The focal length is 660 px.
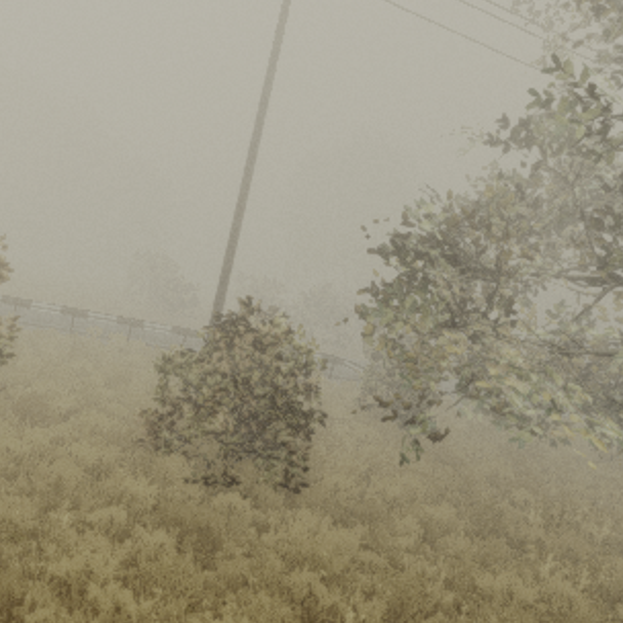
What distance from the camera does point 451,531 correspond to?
10.9m

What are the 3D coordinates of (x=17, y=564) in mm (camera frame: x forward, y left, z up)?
(6314, 2953, -2524)

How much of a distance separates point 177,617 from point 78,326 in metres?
18.3

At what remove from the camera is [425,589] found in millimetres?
7852

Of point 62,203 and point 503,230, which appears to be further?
point 62,203

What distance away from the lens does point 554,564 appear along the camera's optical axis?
9.61 metres

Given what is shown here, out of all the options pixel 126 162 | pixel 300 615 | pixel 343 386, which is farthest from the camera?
pixel 126 162

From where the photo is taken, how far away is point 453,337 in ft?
32.5

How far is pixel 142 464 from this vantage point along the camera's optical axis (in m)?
9.25

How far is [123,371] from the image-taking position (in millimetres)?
15995

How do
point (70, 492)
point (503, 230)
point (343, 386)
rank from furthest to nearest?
point (343, 386) → point (503, 230) → point (70, 492)

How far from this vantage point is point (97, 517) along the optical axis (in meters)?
7.31

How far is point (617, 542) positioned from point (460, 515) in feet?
8.95

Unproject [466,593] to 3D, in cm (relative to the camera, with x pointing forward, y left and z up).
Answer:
(874, -176, -338)

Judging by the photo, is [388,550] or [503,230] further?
[503,230]

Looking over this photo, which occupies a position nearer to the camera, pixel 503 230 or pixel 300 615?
pixel 300 615
